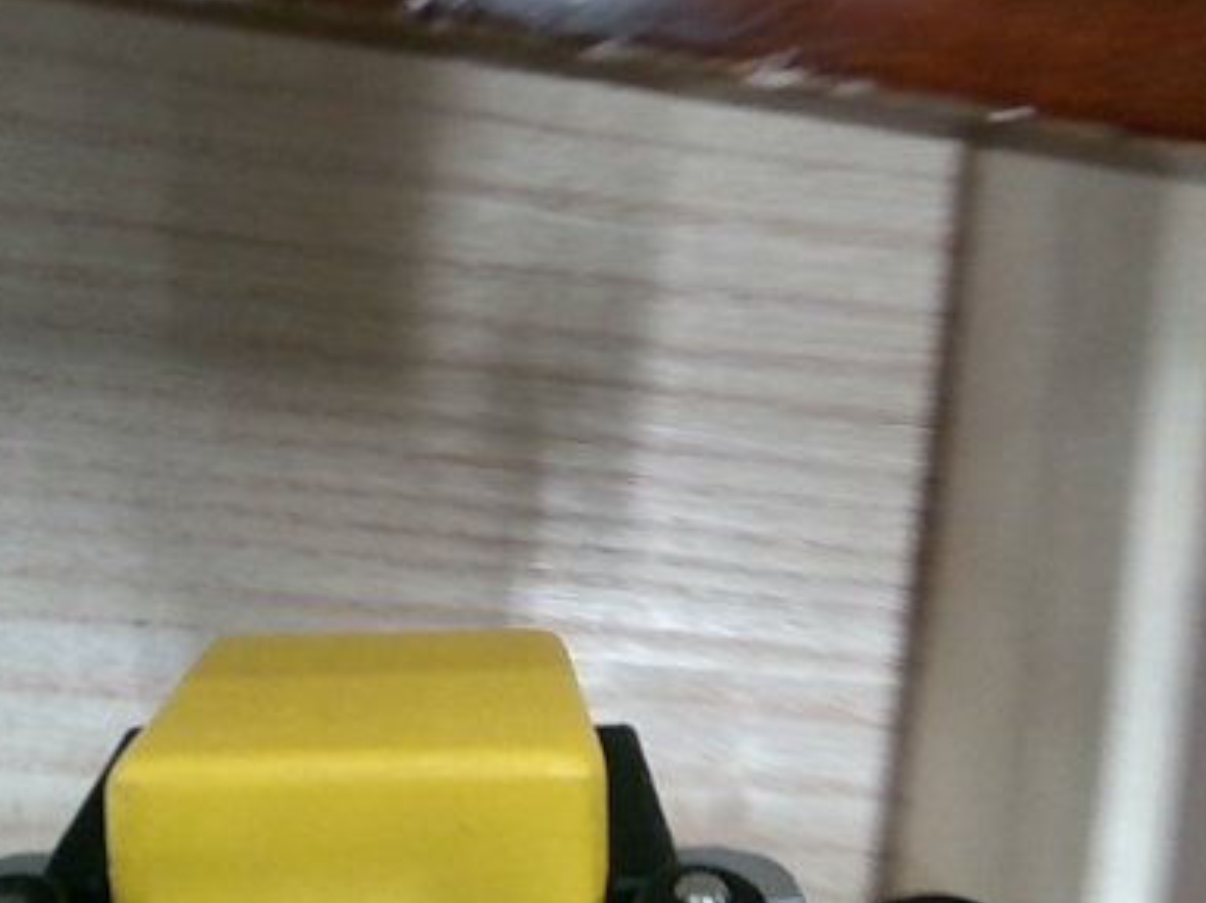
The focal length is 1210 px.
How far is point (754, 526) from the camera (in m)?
0.208
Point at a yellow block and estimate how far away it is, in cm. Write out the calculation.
Location: (360, 820)
Opposite edges: (110, 859), (604, 859)
Size in the image = 604 - 110 = 494 px
Physical size ~ 4.9 cm
Distance = focal length * physical size / size in the image = 1210 * 4.9 / 494 = 12.0 cm
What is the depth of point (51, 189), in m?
0.194
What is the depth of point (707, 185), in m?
0.207
